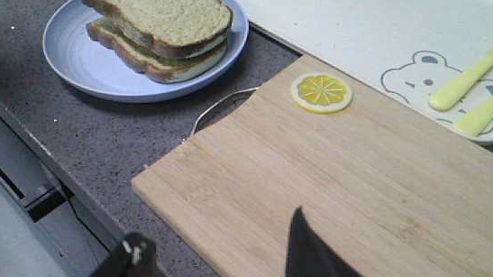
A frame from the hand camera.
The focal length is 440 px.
[request] what in-plane offset gets the end effector aligned with the thick bread slice at [163, 10] in the wrist cam view
Roughly is fine.
[reply] Left 54 mm; up 35 mm
[request] How far forward until the jaws are level with the thick bread slice at [163, 10]? Roughly is fine.
[reply] 383 mm
[request] What's the straight-line gap from fingertip to the plate at [89, 67]? Roughly is fine.
[reply] 410 mm
[request] Does the end effector need a leftward or rightward shift to align with the cutting board at [399, 193]?
[reply] Right
[request] At what distance from the camera does the cutting board at [399, 193] appear? Roughly is fine.
[reply] 354 mm
